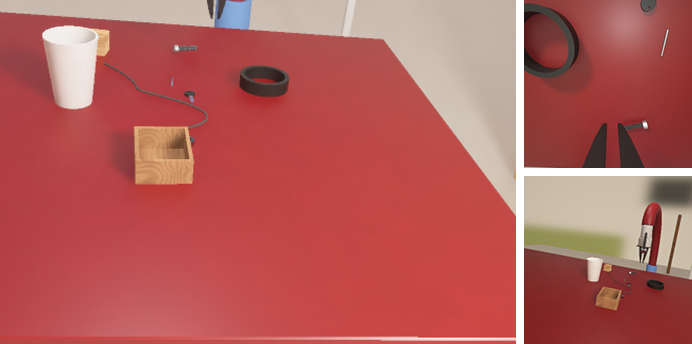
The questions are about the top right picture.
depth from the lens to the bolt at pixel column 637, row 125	225 millimeters
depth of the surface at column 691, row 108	215 millimeters
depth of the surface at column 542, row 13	135 millimeters
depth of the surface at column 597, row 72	190 millimeters
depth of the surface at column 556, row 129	249 millimeters
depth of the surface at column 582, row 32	164 millimeters
